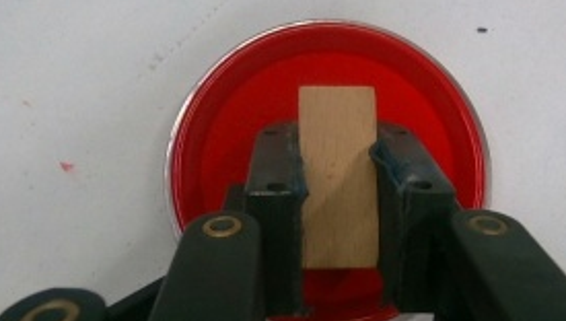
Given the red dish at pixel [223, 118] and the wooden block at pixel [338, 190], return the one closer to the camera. The wooden block
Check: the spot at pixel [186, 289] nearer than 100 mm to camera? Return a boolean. True
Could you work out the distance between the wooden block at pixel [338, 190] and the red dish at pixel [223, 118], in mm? ~44 mm
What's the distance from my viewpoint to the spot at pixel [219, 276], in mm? ~64 mm
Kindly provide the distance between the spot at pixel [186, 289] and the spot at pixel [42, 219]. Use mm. ~82 mm
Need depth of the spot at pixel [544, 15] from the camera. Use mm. ~128 mm
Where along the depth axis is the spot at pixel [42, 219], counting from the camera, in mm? ~125 mm
